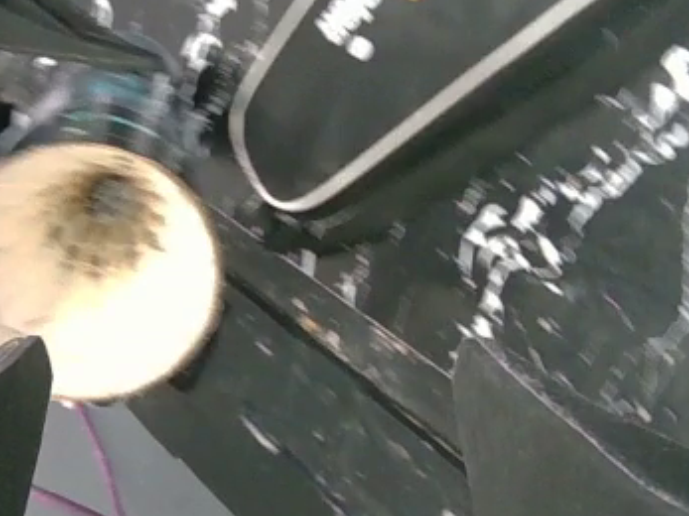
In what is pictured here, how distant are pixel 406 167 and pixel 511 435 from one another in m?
0.320

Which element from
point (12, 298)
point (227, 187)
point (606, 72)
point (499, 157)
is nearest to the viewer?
point (12, 298)

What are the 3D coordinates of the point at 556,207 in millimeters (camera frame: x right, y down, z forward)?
(94, -23, 396)

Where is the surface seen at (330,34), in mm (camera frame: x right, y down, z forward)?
(-8, -120, 463)

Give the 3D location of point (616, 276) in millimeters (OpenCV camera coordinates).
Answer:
(114, 8, 378)

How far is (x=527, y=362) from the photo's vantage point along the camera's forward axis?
401mm

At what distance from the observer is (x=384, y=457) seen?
0.454m

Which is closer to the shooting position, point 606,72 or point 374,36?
point 606,72

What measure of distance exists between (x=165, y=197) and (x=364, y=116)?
0.235 metres

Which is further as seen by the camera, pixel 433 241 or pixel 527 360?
pixel 433 241

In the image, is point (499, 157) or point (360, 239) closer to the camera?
point (499, 157)

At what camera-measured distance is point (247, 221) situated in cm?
52.0

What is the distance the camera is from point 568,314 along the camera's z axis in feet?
1.281

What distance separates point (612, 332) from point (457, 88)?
13.0 centimetres

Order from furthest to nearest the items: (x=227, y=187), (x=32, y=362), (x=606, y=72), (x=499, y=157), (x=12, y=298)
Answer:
(x=227, y=187)
(x=499, y=157)
(x=606, y=72)
(x=12, y=298)
(x=32, y=362)

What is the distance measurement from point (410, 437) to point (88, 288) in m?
0.253

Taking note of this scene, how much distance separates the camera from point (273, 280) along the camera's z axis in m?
0.509

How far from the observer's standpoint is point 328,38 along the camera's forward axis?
1.521 ft

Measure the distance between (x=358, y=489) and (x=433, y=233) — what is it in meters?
0.143

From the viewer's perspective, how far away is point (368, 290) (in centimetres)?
46.2

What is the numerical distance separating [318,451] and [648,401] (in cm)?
18.7

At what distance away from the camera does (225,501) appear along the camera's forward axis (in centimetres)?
52.3

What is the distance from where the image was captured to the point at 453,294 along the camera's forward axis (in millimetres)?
428
